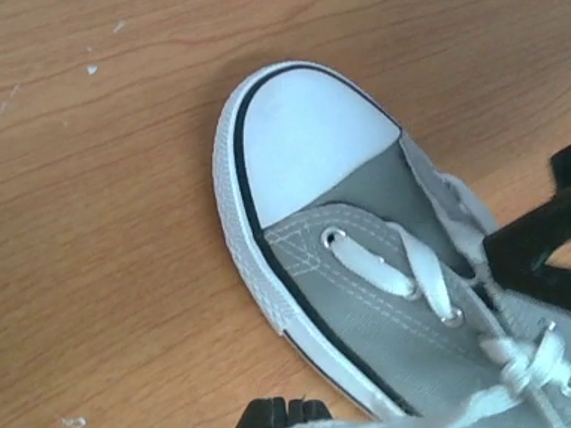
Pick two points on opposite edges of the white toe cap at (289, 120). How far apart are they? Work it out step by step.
True size ~ 4.6 cm
Edge pixels: (263, 82), (335, 185)
Size in pixels = sqrt((335 - 263)**2 + (185 - 82)**2) = 126 px
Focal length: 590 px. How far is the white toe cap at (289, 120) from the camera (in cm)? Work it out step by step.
Distance = focal length * true size / size in pixels = 590 * 4.6 / 126 = 21.5 cm
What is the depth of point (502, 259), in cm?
15.9
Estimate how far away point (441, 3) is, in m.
0.307
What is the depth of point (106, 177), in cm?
22.8
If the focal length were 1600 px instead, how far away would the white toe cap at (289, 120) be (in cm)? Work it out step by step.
Distance = focal length * true size / size in pixels = 1600 * 4.6 / 126 = 58.4 cm
